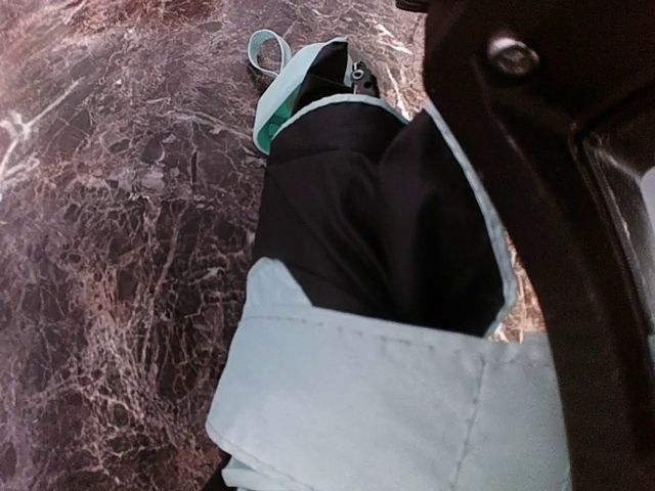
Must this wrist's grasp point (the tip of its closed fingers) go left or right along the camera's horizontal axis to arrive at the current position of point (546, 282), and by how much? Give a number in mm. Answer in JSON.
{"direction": "right", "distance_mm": 23}

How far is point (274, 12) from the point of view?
22.1cm

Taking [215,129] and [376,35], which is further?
[376,35]

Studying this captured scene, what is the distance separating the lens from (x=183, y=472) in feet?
0.30

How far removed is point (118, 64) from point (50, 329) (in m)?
0.15

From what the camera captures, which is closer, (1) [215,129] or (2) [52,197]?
(2) [52,197]

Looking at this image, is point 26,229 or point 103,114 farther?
point 103,114

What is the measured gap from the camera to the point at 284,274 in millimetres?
70

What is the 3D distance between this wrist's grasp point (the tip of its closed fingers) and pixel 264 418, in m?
0.05

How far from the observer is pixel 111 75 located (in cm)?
16.1

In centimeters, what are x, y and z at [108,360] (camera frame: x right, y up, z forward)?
(-7.3, -4.0, 10.3)

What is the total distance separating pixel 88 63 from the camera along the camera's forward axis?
0.16 meters

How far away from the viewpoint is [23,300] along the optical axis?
102 mm

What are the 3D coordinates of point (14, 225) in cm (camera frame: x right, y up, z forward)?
(-13.2, 0.9, 11.3)

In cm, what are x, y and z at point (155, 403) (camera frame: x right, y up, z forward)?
(-5.5, -5.3, 10.1)

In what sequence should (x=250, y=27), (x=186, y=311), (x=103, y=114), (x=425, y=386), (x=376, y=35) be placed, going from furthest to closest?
(x=376, y=35), (x=250, y=27), (x=103, y=114), (x=186, y=311), (x=425, y=386)

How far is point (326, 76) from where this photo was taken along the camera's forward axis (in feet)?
0.41

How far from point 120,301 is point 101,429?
0.154 ft

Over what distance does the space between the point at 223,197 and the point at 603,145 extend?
5.22 inches

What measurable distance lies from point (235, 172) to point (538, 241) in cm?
13.4

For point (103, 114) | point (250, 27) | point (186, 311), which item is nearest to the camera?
point (186, 311)

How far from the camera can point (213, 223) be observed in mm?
136

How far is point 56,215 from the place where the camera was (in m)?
0.12

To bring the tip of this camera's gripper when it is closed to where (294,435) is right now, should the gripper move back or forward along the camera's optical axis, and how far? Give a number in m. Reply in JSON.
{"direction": "back", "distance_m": 0.040}

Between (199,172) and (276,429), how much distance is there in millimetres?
120

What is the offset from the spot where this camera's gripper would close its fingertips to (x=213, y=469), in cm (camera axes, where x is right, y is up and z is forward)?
(-3.7, -1.9, 0.4)

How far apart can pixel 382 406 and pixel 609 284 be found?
0.04 metres
